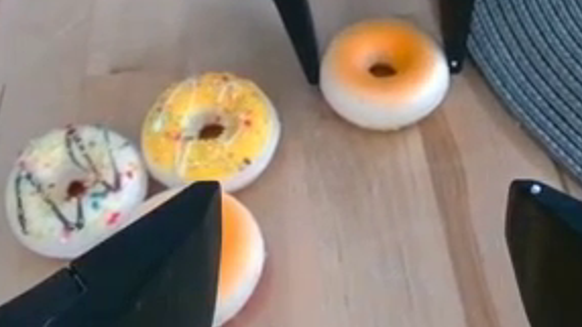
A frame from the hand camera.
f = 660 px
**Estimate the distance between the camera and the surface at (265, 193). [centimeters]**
23.9 cm

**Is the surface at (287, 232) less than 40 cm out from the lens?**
Yes

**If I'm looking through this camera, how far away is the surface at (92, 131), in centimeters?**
23.7 cm

